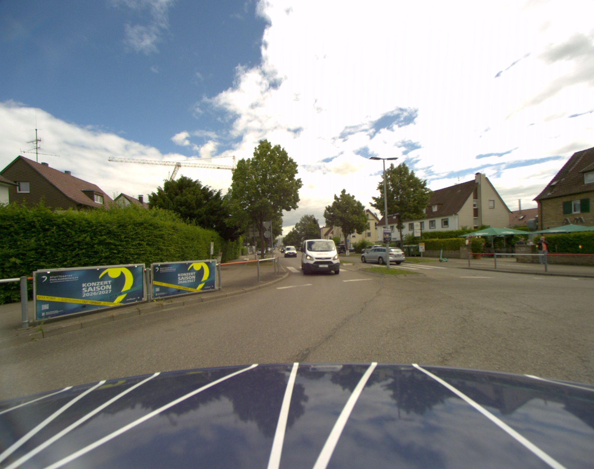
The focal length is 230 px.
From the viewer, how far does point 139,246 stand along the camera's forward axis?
8.52 m

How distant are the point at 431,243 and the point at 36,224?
30114mm

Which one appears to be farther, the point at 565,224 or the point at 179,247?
the point at 565,224

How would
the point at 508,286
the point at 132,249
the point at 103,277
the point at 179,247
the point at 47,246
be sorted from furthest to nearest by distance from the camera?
the point at 179,247, the point at 508,286, the point at 132,249, the point at 47,246, the point at 103,277

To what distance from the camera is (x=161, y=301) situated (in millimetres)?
6080

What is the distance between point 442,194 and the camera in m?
42.6

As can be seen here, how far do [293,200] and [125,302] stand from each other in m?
15.1

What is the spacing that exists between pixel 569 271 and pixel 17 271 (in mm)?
22752

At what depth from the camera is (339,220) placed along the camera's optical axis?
3773 cm

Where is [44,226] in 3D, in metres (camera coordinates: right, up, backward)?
(-7.31, 0.22, -6.70)

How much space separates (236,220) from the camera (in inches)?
790

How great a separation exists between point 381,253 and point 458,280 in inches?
356

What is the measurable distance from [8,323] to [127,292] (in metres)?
2.27

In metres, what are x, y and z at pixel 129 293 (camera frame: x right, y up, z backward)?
(-4.03, -1.43, -5.49)

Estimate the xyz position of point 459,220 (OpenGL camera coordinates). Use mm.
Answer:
(24643, 2008, -35188)

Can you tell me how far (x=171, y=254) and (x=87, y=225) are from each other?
116 inches

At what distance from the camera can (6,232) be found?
6124 mm

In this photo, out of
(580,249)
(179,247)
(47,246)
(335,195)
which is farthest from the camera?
(335,195)

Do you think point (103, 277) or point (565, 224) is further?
point (565, 224)

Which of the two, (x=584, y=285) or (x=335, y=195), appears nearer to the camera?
(x=584, y=285)

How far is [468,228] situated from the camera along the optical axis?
35.5 meters

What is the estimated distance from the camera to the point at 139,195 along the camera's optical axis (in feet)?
142

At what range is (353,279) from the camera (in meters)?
11.3
